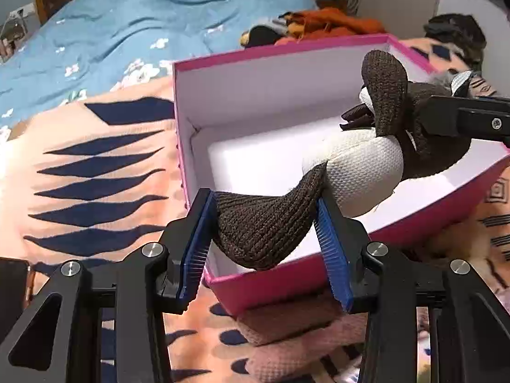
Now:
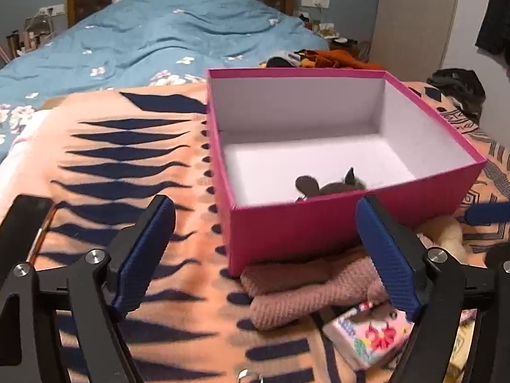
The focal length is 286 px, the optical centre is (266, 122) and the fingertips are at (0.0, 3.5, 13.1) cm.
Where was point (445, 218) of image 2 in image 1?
[470, 224]
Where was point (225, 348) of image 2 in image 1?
out of view
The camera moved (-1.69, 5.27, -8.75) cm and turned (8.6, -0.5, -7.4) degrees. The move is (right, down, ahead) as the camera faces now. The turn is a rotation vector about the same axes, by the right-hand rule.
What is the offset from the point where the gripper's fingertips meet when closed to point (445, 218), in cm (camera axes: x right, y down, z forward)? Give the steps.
Same point in image 1: (470, 224)
Lens distortion: too large to triangulate
Depth by eye ≈ 26.5 cm
Right of the camera ≈ 20.3 cm
Down from the camera ≈ 10.9 cm
Offset = (right, down, depth) - fingertips = (20.3, 10.9, 26.5) - (0.0, 3.5, 13.1) = (20.3, 7.4, 13.4) cm
Would the fingertips close on that exact spot? no
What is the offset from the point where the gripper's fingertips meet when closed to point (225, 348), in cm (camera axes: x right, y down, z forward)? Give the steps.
Same point in image 1: out of view, so can't triangulate
Depth by eye ≈ 17.8 cm
Right of the camera ≈ -3.4 cm
Down from the camera ≈ 18.5 cm
Offset = (right, down, depth) - fingertips = (-3.4, 18.5, 17.8) - (0.0, 3.5, 13.1) = (-3.4, 15.0, 4.7) cm
Would the fingertips close on that exact spot? no
